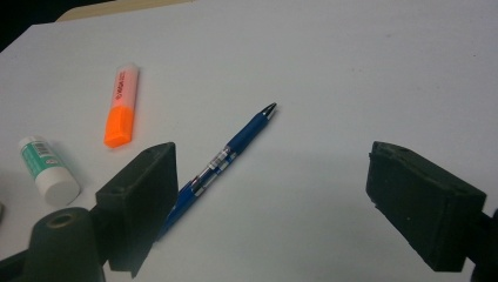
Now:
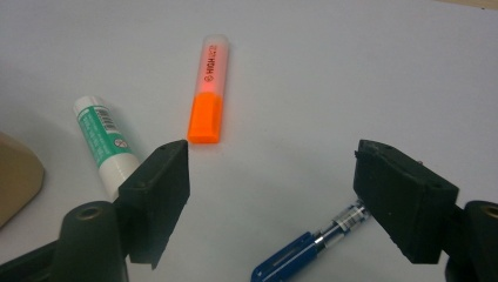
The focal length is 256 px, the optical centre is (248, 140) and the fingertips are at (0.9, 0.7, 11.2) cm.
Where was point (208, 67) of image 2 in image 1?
[118, 89]
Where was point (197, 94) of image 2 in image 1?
[111, 109]
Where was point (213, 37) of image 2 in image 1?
[122, 66]
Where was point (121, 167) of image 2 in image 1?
[49, 176]
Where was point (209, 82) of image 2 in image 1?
[119, 99]
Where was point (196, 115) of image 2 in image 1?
[109, 125]
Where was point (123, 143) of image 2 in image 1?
[54, 161]
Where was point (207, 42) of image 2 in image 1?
[118, 71]
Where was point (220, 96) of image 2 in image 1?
[129, 107]
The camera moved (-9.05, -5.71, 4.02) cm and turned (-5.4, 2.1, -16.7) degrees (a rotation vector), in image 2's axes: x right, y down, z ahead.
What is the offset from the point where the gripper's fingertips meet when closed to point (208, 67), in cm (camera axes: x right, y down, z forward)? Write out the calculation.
Match in image 1: (118, 89)
Lens distortion: small
Without the rotation = (118, 89) rotated by (5.4, -2.1, 16.7) degrees = (127, 24)
Shift in x = 127 - 208 = -81 px
Pixels from centre = 127 - 248 = -121 px
Depth = (focal length × move right - pixels from centre × move ahead) / shift = (256 × (-9.05) - (-121) × 4.02) / (-81) = (-2316.8 - (-486.42)) / (-81) = -1830.38 / (-81) = 22.6 cm
Right of the camera = (x - centre x) × depth / focal length = (208 - 248) × 22.6 / 256 = -3.5 cm
Down from the camera = (y - centre y) × depth / focal length = (67 - 140) × 22.6 / 256 = -6.4 cm
From the fingertips = (right, down, depth) - fingertips = (-3.5, -6.4, 22.6) - (0.9, 0.7, 11.2) = (-4.4, -7.1, 11.4) cm
Between the fingers? no
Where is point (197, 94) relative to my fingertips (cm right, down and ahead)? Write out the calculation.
Match in image 1: (111, 109)
Lens distortion: small
Without the rotation = (111, 109) rotated by (5.4, -2.1, 16.7) degrees = (114, 42)
Shift in x = 114 - 197 = -83 px
Pixels from centre = 114 - 248 = -134 px
Depth = (focal length × move right - pixels from centre × move ahead) / shift = (256 × (-9.05) - (-134) × 4.02) / (-83) = (-2316.8 - (-538.68)) / (-83) = -1778.12 / (-83) = 21.4 cm
Right of the camera = (x - centre x) × depth / focal length = (197 - 248) × 21.4 / 256 = -4.3 cm
Down from the camera = (y - centre y) × depth / focal length = (94 - 140) × 21.4 / 256 = -3.8 cm
From the fingertips = (right, down, depth) - fingertips = (-4.3, -3.8, 21.4) - (0.9, 0.7, 11.2) = (-5.2, -4.5, 10.2) cm
Between the fingers? no
